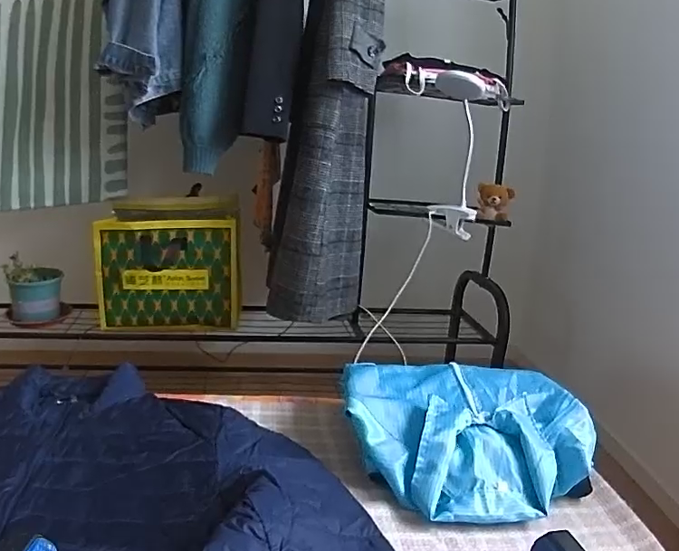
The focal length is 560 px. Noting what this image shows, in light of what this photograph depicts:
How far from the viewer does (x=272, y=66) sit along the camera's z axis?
3.235ft

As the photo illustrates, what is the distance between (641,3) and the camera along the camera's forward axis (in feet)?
4.132

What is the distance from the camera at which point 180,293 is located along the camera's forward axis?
1227mm

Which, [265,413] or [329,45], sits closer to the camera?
[265,413]

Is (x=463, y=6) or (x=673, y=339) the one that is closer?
(x=673, y=339)

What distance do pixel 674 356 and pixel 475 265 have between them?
0.740 m

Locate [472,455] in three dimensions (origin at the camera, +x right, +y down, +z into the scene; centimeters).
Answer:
(15.3, 19.9, 59.7)

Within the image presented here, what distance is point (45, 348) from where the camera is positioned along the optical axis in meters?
1.559

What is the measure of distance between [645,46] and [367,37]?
0.838 metres

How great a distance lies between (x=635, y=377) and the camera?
129.6 centimetres

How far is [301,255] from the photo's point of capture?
3.618ft

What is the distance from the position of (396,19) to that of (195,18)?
2.699 ft

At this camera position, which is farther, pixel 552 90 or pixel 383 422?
pixel 552 90

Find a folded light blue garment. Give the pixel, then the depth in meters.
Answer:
(468, 442), 0.607 meters

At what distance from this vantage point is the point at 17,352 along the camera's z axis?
1532 millimetres

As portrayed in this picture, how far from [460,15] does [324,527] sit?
1.614 meters

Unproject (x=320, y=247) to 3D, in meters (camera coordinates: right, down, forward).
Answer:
(-0.036, -0.056, 1.105)

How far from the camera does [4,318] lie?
48.99 inches
